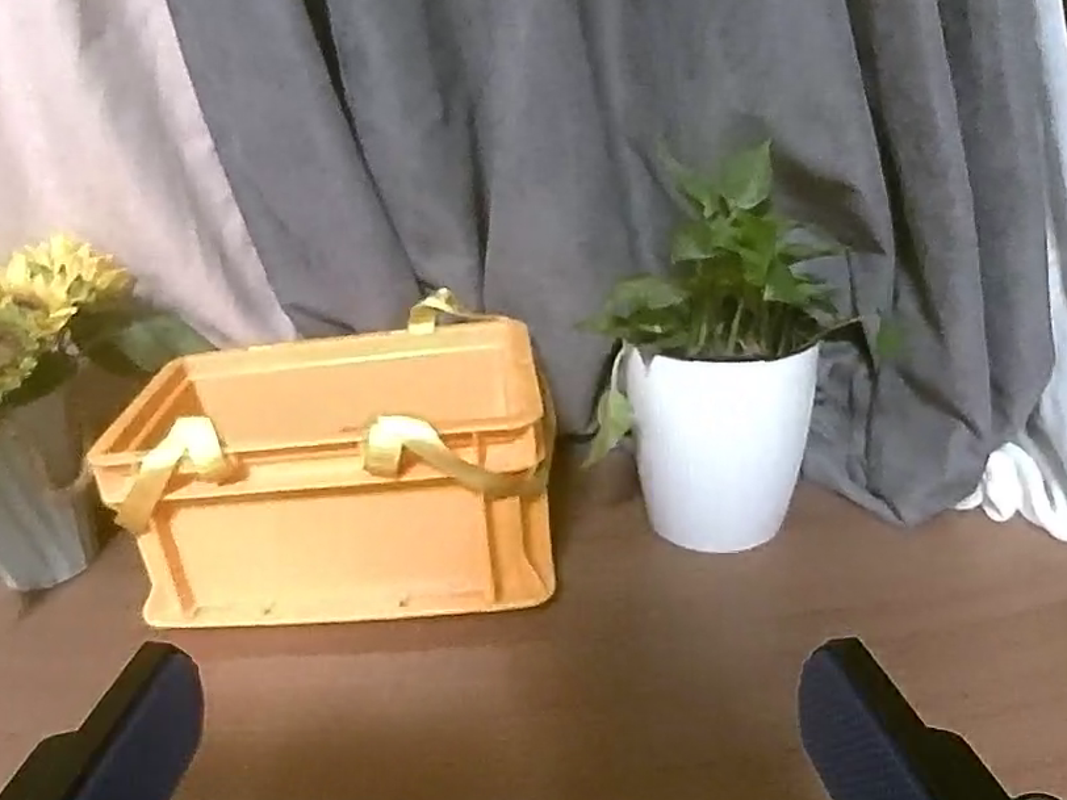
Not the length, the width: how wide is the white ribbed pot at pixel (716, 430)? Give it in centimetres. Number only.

11.8

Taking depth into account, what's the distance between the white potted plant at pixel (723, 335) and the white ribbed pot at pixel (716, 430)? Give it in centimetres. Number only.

6.3

